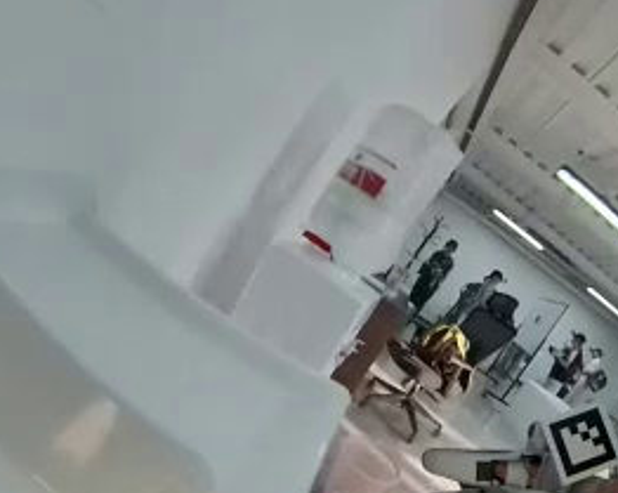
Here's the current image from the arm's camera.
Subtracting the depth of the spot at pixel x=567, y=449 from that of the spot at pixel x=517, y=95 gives 290 centimeters.
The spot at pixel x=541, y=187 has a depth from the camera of 433 centimeters.
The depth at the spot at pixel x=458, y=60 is 184 centimeters.
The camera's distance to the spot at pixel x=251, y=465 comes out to 42 centimeters.
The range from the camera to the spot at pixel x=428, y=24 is 124 centimeters.
